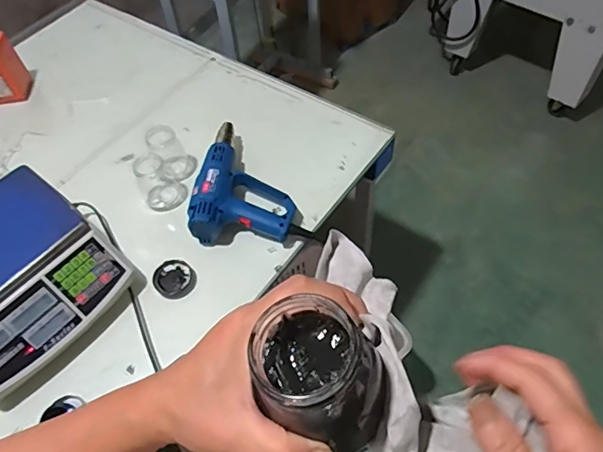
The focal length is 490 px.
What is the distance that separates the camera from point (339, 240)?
13.30 inches

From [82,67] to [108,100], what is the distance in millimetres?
124

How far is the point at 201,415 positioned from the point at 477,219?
1539mm

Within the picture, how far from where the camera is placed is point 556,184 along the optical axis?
63.54 inches

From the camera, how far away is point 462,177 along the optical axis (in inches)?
65.80

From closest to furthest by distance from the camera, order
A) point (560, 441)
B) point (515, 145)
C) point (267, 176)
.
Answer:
1. point (560, 441)
2. point (267, 176)
3. point (515, 145)

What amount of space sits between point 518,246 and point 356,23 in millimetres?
1150

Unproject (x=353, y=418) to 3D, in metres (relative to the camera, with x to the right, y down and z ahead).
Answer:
(0.026, 0.097, 0.245)

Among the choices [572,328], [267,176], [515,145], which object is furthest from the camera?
[515,145]

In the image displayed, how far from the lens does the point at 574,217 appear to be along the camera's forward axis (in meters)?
1.546

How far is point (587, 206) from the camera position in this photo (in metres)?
1.560

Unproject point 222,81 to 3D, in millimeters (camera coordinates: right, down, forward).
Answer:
(-176, -323, 1089)

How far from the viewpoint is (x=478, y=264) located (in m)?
1.618

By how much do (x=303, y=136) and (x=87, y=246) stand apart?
1.502 ft

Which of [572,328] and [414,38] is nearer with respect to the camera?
[572,328]

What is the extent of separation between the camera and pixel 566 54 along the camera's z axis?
1619 mm

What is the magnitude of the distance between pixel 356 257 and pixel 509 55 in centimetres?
191.4

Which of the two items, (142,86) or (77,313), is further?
(142,86)

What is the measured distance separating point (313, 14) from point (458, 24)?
562 mm

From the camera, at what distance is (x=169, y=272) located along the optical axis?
80.5 cm

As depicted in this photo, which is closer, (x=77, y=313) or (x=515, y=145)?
(x=77, y=313)

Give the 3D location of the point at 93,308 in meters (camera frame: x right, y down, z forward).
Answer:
(-0.317, 0.126, 0.743)

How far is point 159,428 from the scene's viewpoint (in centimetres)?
26.3
